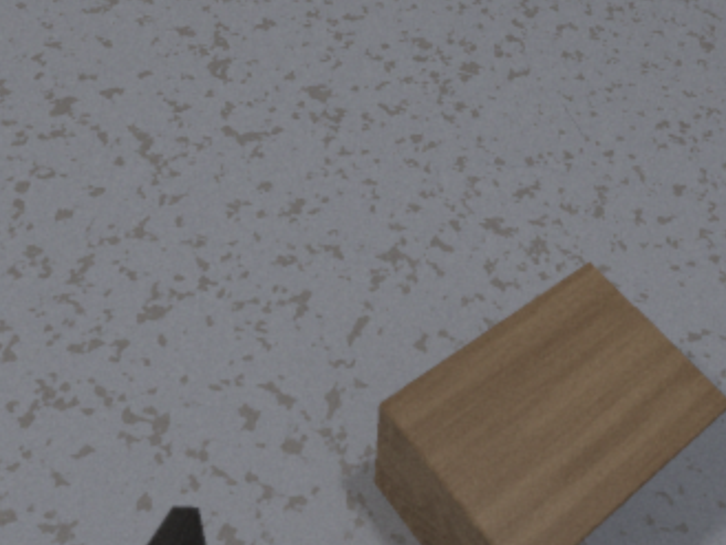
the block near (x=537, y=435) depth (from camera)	138 millimetres
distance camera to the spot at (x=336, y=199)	254 millimetres
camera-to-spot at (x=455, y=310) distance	228 millimetres
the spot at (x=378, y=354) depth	218 millimetres
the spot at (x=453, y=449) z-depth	137 millimetres
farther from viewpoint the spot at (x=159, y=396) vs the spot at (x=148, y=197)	the spot at (x=148, y=197)
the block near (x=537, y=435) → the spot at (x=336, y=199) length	140 millimetres
